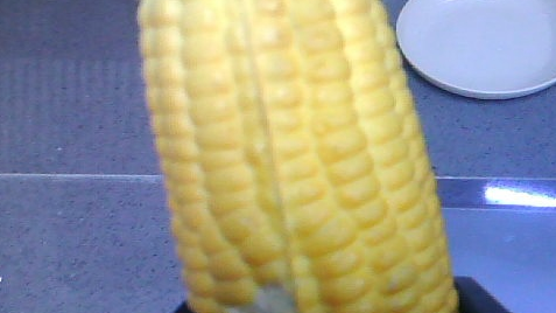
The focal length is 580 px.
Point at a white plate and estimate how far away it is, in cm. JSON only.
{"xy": [484, 35], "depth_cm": 66.7}
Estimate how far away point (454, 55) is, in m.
0.65
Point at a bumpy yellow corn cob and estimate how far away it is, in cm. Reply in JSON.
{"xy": [308, 229], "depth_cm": 8.7}
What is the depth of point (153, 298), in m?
0.49
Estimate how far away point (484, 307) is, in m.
0.10
